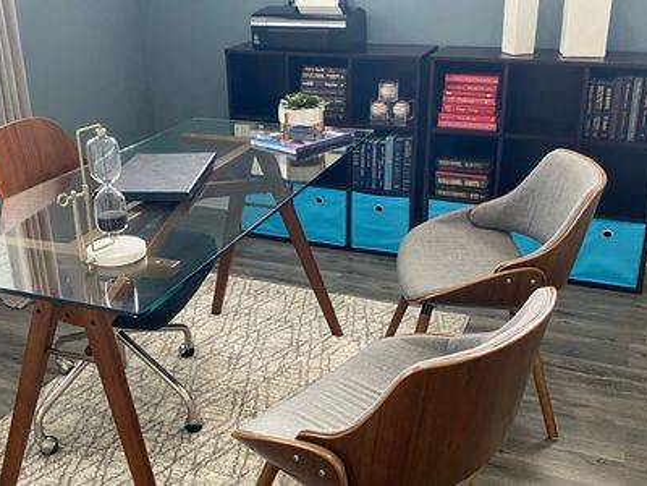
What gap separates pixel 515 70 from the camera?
3.19 metres

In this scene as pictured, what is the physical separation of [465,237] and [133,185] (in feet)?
3.37

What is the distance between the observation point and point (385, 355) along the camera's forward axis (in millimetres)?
1722

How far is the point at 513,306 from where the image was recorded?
6.68 feet

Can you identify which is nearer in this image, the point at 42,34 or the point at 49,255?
the point at 49,255

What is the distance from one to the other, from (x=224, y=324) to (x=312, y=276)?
0.41 metres

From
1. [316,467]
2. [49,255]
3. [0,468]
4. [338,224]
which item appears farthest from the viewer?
[338,224]

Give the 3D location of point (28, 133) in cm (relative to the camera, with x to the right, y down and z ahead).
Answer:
(-89, -33, 226)

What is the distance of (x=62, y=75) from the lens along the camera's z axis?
3.31m

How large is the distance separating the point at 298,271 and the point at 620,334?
4.21 ft

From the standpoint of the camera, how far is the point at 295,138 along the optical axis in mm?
2416

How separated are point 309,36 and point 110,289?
6.49 feet

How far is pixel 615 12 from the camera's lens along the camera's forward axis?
9.99ft

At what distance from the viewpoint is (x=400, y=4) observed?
131 inches

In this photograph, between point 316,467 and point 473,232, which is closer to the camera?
point 316,467

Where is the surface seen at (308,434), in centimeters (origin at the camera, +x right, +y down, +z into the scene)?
(-3, 33, 129)

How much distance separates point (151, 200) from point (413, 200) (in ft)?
5.17

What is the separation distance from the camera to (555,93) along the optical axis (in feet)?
10.6

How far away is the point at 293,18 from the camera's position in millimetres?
3181

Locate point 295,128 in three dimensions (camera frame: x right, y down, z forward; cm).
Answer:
(-9, -37, 244)

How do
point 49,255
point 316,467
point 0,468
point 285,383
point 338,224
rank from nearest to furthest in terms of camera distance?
1. point 316,467
2. point 49,255
3. point 0,468
4. point 285,383
5. point 338,224

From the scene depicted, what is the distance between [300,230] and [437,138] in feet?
3.44

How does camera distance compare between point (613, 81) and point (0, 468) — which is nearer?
point (0, 468)
